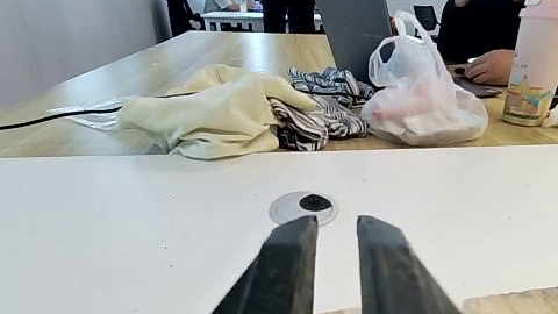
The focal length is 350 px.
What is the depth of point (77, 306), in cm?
19.8
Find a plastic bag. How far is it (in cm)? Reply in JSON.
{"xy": [421, 107], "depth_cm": 45.9}
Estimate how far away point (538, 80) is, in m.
0.519
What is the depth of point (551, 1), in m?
0.461
